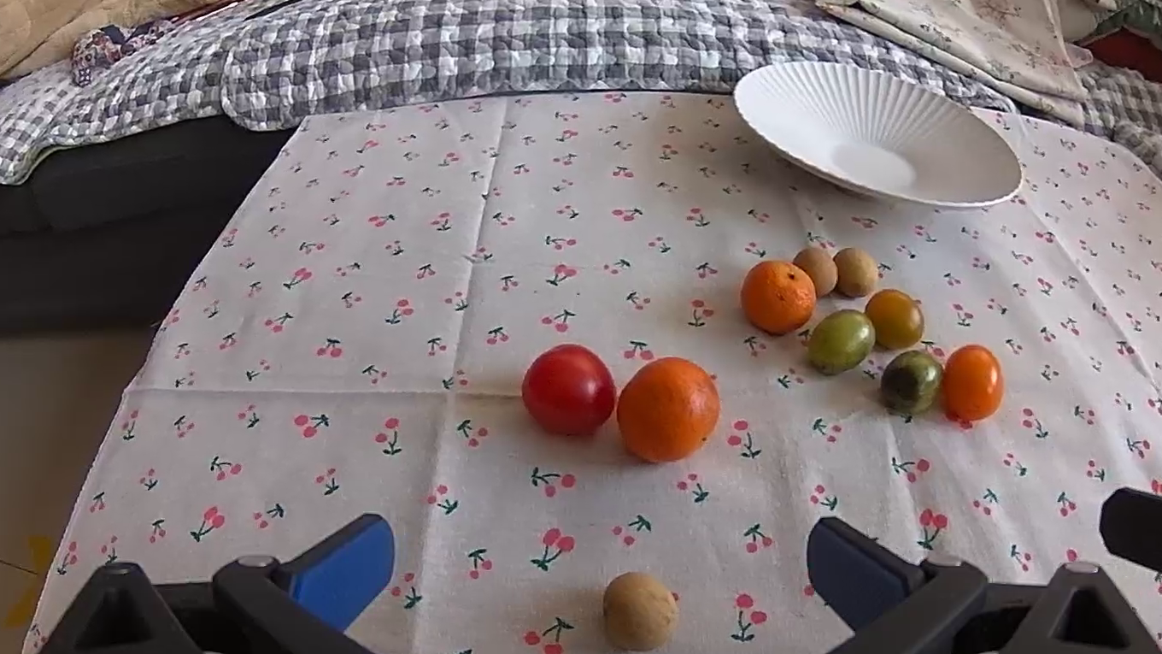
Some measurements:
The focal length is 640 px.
Query: How far from the camera would you say the cherry-print cloth near 437,274 is (centimeters)?
Result: 34.6 centimeters
Query: How wide do my fingers need to spread to hold the red tomato near 567,390 (centimeters)?
Result: 3.8 centimeters
Query: Of the two, the orange tomato near 972,383 and the empty white ribbed bowl near 879,147, which one is farther back?
Result: the empty white ribbed bowl
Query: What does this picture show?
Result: A gripper reaches over a table covered in a cherry-print cloth, where colorful tomatoes, orange citrus fruits and small round tan fruits lie near a ribbed white bowl, with a checked quilt behind.
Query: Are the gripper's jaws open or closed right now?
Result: Wide open
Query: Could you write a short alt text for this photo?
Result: Small fruits and tomatoes scattered on a patterned tablecloth near a white dish, with a gripper in the foreground.
